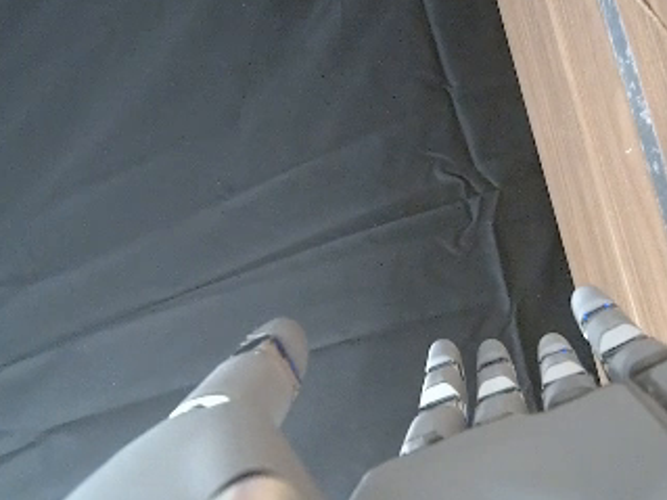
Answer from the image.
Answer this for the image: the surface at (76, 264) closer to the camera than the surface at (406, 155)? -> no
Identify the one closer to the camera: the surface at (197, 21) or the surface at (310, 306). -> the surface at (310, 306)
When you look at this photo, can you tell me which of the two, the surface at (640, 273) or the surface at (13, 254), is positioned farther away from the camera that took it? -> the surface at (13, 254)
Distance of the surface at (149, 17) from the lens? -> about 70.5 cm
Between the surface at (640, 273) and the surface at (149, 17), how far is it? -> about 67.1 cm
